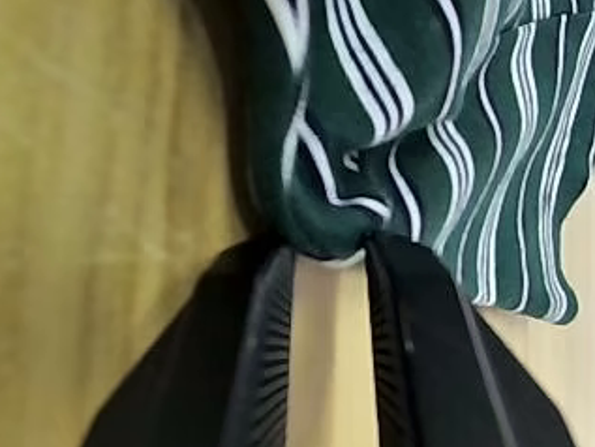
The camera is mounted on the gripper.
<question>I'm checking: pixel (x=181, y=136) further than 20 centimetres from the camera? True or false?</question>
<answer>false</answer>
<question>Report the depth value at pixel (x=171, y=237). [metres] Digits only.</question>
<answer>0.086</answer>
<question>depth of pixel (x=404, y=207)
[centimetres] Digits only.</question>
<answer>12.3</answer>
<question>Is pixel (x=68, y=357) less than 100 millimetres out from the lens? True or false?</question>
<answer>true</answer>
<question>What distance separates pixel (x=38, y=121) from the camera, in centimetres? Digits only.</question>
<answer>7.1</answer>
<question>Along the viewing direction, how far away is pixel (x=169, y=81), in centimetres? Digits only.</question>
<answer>8.3</answer>
